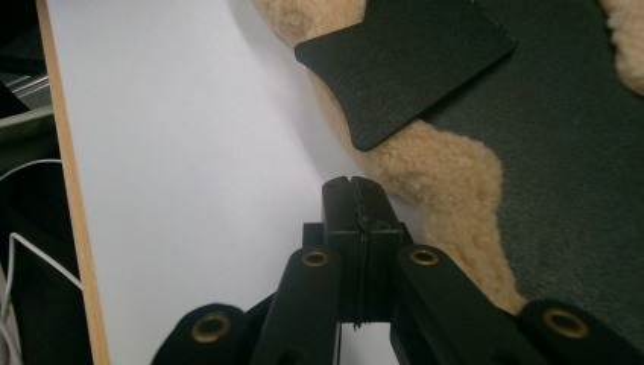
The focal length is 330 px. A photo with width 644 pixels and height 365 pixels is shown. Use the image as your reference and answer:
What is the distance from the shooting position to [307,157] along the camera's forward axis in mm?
143

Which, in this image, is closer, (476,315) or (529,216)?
(476,315)

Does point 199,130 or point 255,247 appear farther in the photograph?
point 199,130

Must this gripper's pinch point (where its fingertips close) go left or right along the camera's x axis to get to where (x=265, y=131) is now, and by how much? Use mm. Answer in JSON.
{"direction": "left", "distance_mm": 34}

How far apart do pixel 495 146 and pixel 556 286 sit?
0.149 ft

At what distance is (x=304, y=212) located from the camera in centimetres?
13.5

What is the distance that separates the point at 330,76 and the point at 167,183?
0.283 ft

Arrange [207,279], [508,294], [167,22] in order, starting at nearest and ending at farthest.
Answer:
[508,294]
[207,279]
[167,22]

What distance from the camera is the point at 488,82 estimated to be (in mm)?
116

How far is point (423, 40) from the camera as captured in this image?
4.79 inches

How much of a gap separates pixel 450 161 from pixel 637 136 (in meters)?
0.060

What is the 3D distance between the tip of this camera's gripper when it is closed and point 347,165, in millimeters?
31

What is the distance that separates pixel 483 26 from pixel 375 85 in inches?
1.89

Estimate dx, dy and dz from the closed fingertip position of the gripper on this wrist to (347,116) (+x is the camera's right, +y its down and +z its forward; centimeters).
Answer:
(0.0, -3.1, 0.0)

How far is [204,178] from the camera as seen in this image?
0.478 feet

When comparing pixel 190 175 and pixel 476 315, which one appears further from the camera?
pixel 190 175

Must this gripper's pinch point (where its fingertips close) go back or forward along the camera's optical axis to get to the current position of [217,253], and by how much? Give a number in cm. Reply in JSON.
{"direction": "forward", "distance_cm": 2.1}

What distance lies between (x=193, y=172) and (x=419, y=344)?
0.388 feet

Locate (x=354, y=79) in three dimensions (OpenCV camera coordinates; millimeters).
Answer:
(12, -37, 118)

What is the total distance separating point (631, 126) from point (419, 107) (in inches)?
2.63

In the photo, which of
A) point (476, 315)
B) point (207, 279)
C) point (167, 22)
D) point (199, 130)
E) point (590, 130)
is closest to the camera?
point (476, 315)

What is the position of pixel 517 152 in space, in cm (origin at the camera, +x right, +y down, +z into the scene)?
(6.4, -1.0, 10.7)

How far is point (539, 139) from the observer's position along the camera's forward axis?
0.108m

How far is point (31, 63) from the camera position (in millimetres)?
1084

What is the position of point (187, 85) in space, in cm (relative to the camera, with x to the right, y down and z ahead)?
(-6.6, -4.9, 16.4)

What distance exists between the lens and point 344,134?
120 mm

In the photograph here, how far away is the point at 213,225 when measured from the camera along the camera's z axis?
0.451 feet
